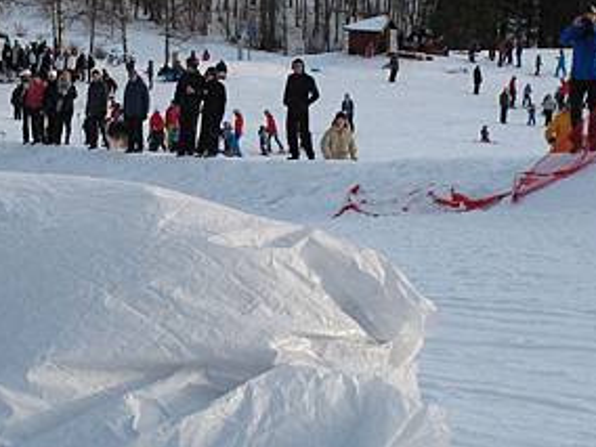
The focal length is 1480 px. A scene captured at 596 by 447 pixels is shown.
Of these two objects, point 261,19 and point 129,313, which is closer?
point 129,313

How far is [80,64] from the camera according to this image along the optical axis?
153 feet

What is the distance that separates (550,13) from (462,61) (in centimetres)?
1732

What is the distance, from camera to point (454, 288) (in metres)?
11.9

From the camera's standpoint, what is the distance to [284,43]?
78.1m

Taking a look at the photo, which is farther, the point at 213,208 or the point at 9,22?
the point at 9,22

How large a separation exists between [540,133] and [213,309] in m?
32.1

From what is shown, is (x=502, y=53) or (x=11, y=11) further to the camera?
(x=11, y=11)

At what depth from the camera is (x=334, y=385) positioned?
18.2ft

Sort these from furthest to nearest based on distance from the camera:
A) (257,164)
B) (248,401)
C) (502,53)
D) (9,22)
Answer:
(9,22), (502,53), (257,164), (248,401)

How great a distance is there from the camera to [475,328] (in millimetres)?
10183

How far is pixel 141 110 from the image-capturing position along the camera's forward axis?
23860mm

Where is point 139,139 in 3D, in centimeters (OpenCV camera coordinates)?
(-259, -138, 2413)

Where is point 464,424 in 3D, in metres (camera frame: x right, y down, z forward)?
(0.82, 1.00, 7.35)

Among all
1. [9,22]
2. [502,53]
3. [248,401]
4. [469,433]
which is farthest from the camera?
[9,22]

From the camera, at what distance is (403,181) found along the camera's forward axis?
1909cm

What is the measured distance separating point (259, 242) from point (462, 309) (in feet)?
16.6

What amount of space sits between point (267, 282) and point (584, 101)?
13.3 meters

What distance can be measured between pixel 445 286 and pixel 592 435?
5098 millimetres

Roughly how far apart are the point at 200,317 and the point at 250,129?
97.9ft

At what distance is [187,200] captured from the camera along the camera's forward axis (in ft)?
20.9

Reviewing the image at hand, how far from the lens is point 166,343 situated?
5.51 meters

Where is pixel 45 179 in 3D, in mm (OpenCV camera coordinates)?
(-1103, -194, 6400)
